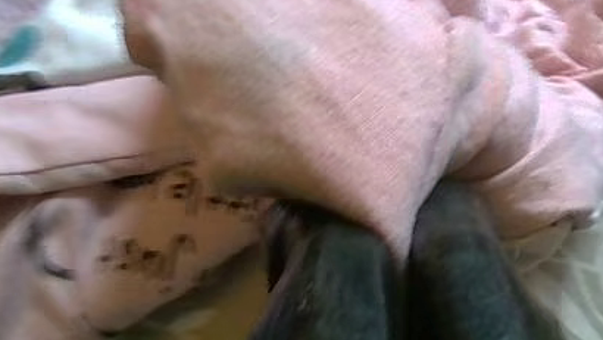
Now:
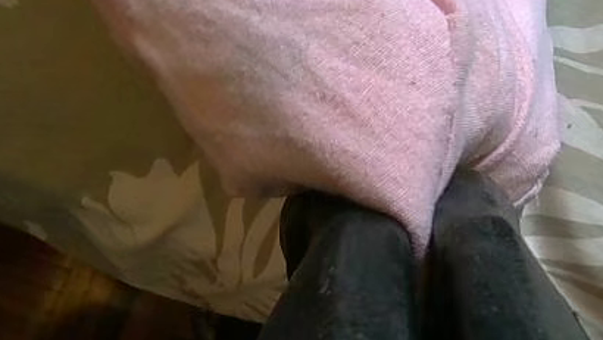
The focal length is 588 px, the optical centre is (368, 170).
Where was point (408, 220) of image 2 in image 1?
moved
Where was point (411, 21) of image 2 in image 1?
moved
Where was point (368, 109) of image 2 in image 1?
moved
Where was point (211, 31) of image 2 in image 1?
moved
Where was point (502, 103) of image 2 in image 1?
moved
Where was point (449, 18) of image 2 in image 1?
moved
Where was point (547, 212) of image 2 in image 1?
out of view
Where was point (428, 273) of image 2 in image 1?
on the gripper
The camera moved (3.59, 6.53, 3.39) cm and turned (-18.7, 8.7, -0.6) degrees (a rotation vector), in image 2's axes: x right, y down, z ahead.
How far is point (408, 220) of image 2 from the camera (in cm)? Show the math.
Match in image 1: it moved, so can't triangulate
Depth by eye ≈ 6.8 cm
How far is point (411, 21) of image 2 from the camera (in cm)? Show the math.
Match in image 1: it moved, so can't triangulate
Depth by eye ≈ 8.0 cm
